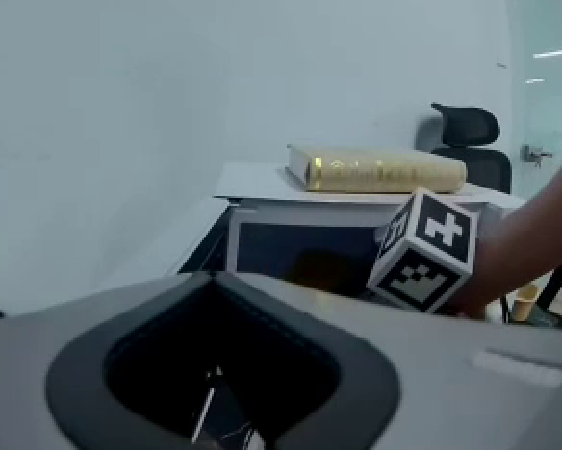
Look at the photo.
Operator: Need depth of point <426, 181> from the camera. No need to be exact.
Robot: The camera sees point <426, 181> at a depth of 363 millimetres.
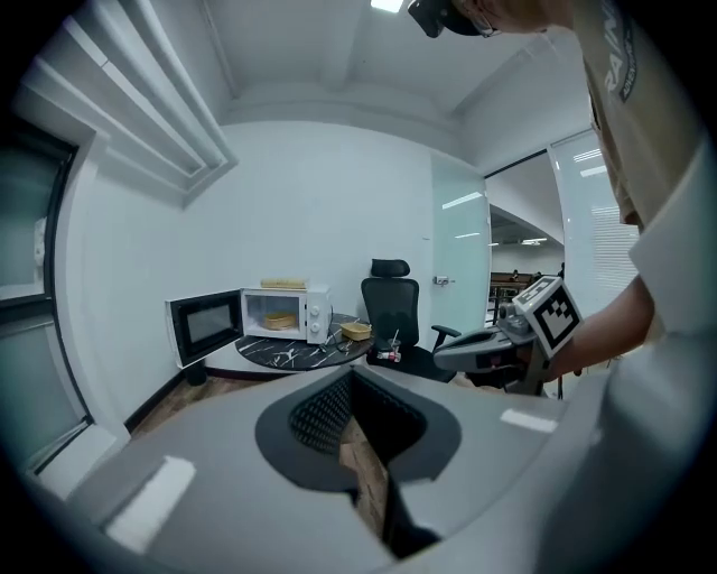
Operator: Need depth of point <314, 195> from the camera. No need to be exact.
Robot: The camera sees point <314, 195> at a depth of 1292 millimetres.
